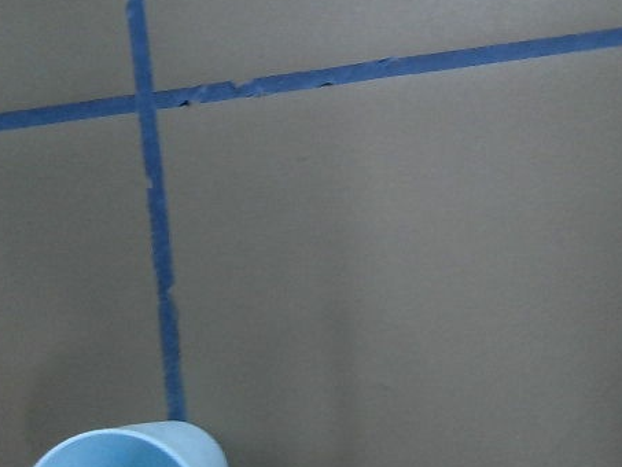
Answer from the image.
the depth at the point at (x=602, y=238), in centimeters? 32.0
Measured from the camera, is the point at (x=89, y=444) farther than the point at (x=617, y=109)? No
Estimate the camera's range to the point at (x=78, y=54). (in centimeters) 35.4
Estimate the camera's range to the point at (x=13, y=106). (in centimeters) 35.2
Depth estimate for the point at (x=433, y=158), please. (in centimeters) 33.1
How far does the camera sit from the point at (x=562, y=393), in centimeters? 31.1
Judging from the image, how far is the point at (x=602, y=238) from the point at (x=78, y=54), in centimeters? 29.4
